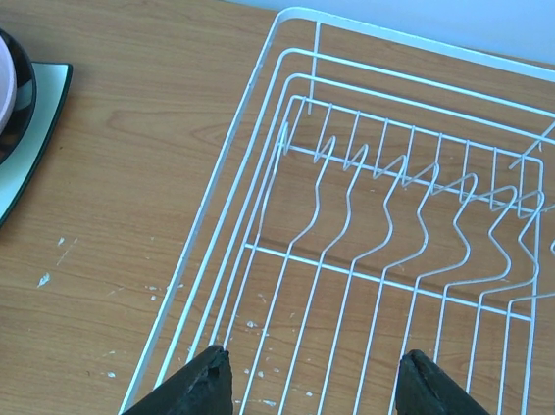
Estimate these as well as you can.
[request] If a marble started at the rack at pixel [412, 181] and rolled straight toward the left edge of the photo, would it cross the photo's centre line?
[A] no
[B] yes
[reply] [B]
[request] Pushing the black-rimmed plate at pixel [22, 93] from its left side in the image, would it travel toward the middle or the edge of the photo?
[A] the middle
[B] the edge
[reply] [A]
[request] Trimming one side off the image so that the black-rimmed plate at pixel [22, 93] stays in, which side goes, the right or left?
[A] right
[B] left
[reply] [A]
